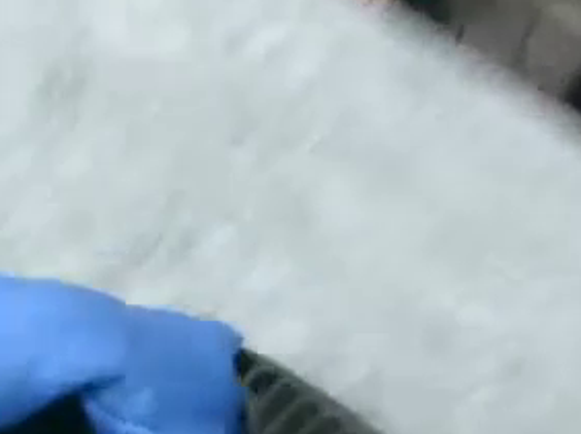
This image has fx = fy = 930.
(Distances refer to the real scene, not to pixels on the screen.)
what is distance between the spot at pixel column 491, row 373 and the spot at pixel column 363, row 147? I get 7 centimeters.
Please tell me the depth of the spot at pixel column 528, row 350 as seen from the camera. Estimated at 24 centimeters.
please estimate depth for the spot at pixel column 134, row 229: Maybe 22 centimeters.
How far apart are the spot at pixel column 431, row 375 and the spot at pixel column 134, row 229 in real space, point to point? approx 8 centimeters
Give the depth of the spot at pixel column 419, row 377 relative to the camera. Depth: 23 centimeters.
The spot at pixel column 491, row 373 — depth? I'd say 23 centimeters.
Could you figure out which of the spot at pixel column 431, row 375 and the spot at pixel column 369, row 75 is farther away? The spot at pixel column 369, row 75, by depth.
